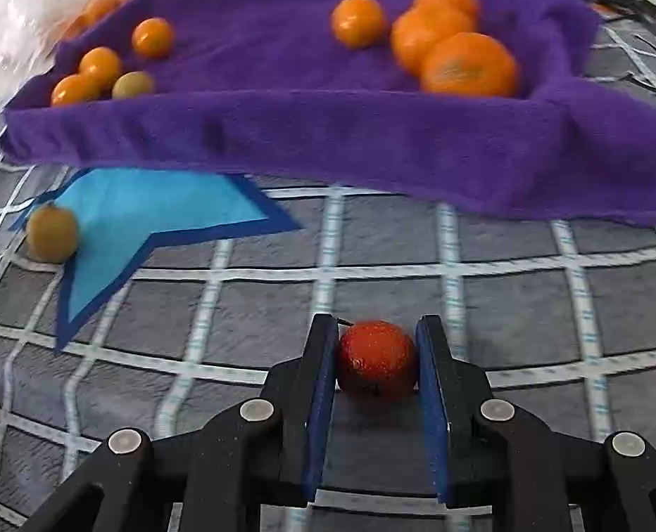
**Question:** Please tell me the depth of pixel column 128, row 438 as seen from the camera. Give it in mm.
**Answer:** 71 mm

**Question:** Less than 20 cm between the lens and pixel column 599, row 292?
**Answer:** Yes

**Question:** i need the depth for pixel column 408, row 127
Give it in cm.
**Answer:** 14.6 cm

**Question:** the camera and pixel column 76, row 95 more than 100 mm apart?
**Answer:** Yes

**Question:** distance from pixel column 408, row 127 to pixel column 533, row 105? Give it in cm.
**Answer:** 4.5 cm

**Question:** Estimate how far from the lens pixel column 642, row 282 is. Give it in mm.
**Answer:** 119 mm

